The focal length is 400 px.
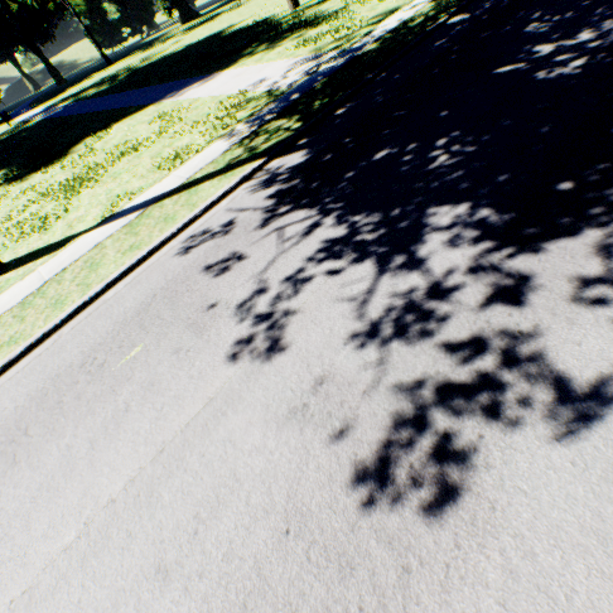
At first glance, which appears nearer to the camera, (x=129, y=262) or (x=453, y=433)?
(x=453, y=433)

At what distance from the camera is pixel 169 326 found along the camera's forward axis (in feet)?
20.9

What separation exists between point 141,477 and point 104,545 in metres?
0.63

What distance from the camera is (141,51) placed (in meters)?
58.1

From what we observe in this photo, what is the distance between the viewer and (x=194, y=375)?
536 centimetres

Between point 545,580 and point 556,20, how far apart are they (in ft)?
36.4

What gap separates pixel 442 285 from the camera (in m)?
4.61

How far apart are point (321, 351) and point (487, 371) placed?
184cm

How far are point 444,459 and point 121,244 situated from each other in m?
8.22

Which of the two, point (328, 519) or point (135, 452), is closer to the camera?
point (328, 519)

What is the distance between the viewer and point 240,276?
651 centimetres

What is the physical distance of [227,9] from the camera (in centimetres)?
5465

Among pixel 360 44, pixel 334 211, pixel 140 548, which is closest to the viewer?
pixel 140 548

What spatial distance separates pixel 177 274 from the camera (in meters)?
7.43

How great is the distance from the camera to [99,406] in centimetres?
574

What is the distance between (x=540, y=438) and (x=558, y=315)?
127 centimetres

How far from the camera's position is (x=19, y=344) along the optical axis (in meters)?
7.73

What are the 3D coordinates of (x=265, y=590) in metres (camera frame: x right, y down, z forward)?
(-0.30, 2.17, 3.30)

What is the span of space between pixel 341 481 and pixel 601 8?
439 inches

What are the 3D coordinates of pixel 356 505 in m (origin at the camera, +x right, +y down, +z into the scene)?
(0.43, 1.63, 3.43)

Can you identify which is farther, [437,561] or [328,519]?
[328,519]

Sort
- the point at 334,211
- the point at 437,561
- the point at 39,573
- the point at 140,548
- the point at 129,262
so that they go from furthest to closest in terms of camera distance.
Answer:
1. the point at 129,262
2. the point at 334,211
3. the point at 39,573
4. the point at 140,548
5. the point at 437,561

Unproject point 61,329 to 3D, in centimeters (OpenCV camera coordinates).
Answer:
(-440, 39, 777)
